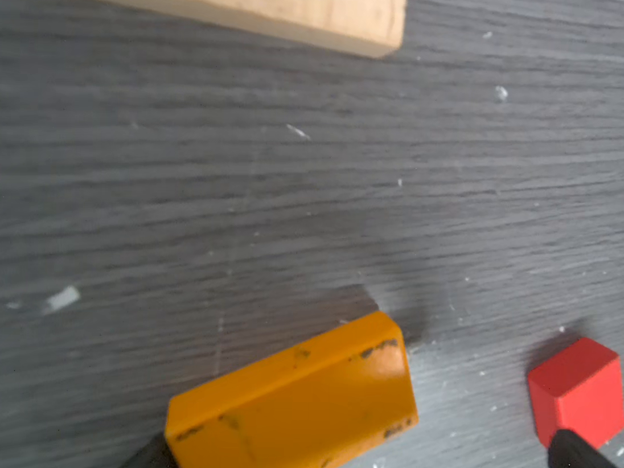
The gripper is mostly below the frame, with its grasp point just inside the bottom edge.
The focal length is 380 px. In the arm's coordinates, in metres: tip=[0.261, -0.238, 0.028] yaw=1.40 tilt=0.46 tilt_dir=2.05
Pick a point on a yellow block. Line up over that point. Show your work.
Yellow block: at (285, 418)
Spot straight below the gripper: (355, 459)
Error right in the picture ≈ -0.016 m
Error up in the picture ≈ 0.014 m
Picture right, in the arm's axes = (cos(yaw), sin(yaw)) = (cos(1.40), sin(1.40)) = (0.170, 0.985)
Picture up, in the arm's axes = (-sin(yaw), cos(yaw)) = (-0.985, 0.170)
Move = error right × picture right + error up × picture up = -0.016 × (0.170, 0.985) + 0.014 × (-0.985, 0.170) = (-0.017, -0.013) m
New position = tip + move = (0.261, -0.238) + (-0.017, -0.013) = (0.244, -0.251) m
Length of the move = √((-0.017)² + (-0.013)²) = 0.021 m
Already lined up (within 0.02 m)? 0.021 ≥ 0.02, so no
